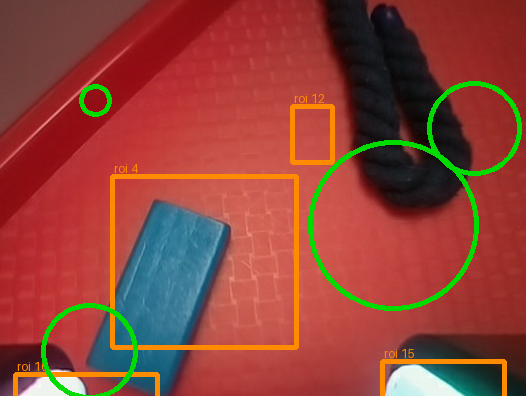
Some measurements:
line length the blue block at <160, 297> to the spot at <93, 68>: 9.7 cm
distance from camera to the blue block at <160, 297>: 13.3 cm
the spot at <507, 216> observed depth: 16.8 cm
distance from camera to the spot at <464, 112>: 18.2 cm
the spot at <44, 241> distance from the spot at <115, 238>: 2.9 cm
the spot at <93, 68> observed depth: 16.0 cm
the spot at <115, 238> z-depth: 15.2 cm
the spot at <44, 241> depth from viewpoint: 14.9 cm
